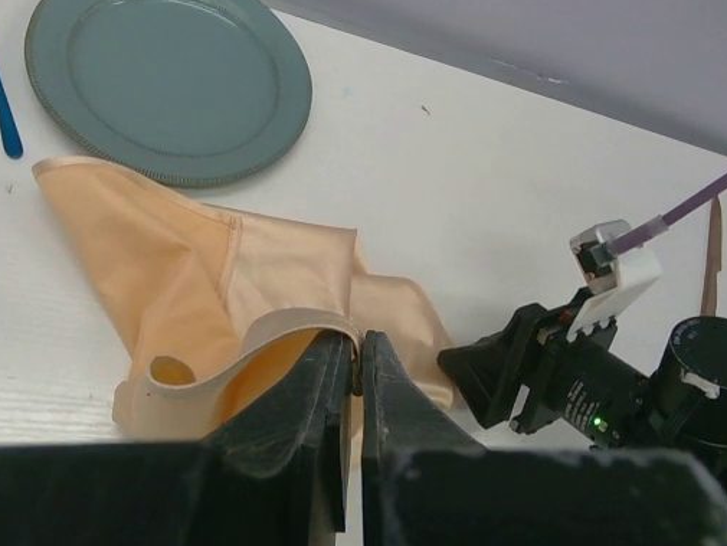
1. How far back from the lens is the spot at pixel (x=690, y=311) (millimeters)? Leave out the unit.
610
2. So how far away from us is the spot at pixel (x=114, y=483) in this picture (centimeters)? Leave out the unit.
3.2
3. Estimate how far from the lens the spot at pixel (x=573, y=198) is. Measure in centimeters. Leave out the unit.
60.5
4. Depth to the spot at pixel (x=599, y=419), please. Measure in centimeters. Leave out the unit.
34.9
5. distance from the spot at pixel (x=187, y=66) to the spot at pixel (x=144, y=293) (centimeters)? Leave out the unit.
20.6
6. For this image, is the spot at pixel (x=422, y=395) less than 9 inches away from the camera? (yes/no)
Yes
